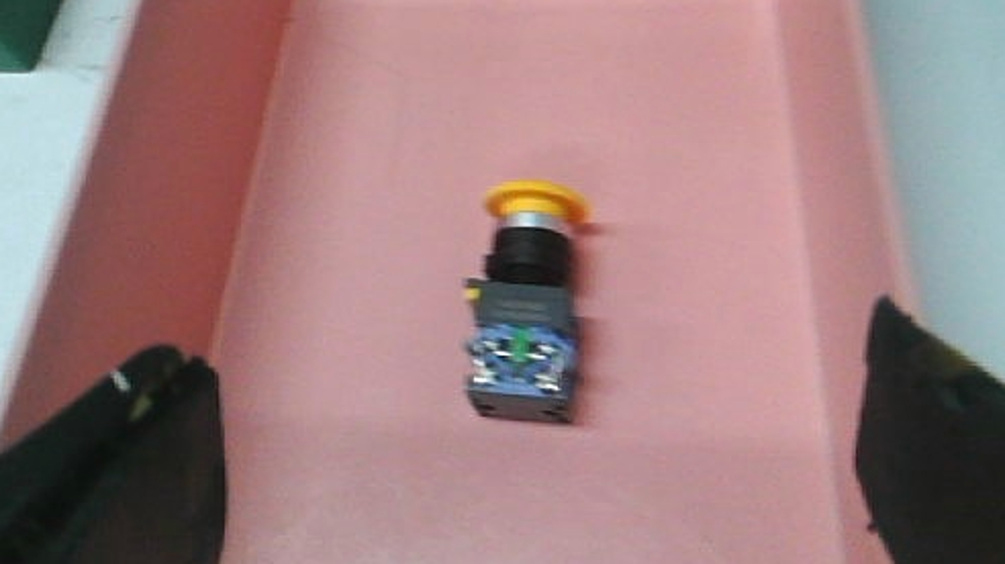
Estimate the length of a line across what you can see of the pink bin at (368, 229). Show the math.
Actual span ≈ 23.3 cm
Opposite edges: (61, 243), (888, 206)
Apparent span = √((888 − 61)² + (243 − 206)²) = 828 px
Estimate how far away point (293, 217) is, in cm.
40.1
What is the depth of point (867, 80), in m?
0.293
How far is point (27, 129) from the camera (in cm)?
44.1
